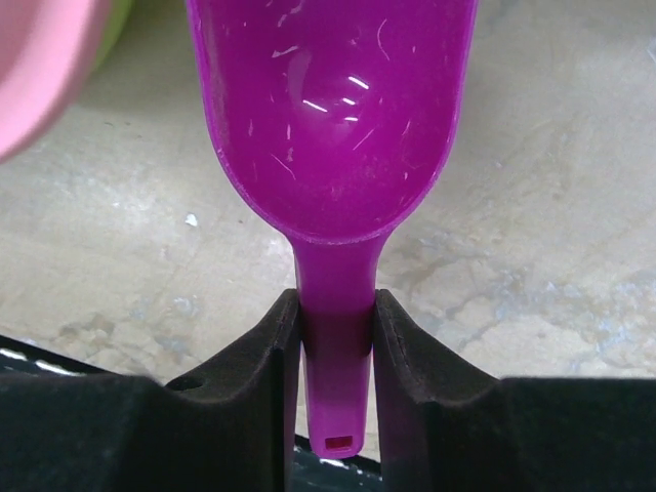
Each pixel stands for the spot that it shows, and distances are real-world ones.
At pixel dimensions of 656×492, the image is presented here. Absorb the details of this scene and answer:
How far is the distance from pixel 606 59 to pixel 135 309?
24.7 centimetres

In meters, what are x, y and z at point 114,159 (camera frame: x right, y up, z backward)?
(-0.096, 0.039, -0.203)

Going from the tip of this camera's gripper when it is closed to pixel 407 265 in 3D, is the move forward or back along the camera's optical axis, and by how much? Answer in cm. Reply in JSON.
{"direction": "forward", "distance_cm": 6.8}

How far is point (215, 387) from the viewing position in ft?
0.232

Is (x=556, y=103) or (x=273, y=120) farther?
(x=556, y=103)

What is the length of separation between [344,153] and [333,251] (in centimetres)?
2.6

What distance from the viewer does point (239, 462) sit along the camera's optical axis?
59 millimetres

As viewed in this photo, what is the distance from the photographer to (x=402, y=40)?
95 millimetres

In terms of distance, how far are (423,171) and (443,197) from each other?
0.347ft

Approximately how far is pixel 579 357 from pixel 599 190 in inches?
3.57

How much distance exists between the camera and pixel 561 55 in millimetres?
187

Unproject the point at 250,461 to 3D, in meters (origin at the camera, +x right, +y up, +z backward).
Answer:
(-0.011, -0.031, -0.063)

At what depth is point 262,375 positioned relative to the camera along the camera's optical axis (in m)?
0.079

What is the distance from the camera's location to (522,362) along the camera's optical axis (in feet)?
0.766

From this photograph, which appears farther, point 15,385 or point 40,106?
point 40,106

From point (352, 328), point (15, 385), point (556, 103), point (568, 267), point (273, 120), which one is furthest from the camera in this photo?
point (568, 267)

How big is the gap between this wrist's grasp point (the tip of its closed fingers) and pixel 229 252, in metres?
0.085

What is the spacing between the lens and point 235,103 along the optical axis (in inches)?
4.01

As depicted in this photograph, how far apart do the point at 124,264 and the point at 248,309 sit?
6.3 cm

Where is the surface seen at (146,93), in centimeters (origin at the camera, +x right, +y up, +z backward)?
(-7.8, 6.5, -19.4)

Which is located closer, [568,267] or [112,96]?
[112,96]

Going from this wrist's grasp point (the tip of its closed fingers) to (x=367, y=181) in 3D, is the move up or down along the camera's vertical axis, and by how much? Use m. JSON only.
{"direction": "up", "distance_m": 0.033}

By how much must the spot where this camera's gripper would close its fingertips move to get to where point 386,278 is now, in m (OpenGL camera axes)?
(0.026, 0.002, -0.070)

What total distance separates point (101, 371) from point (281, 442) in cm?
18.6

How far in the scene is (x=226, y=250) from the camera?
21.6 cm

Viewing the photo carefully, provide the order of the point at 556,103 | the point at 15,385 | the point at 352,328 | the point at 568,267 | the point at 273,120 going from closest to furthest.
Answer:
the point at 15,385, the point at 273,120, the point at 352,328, the point at 556,103, the point at 568,267

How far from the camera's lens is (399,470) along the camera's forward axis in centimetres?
7.8
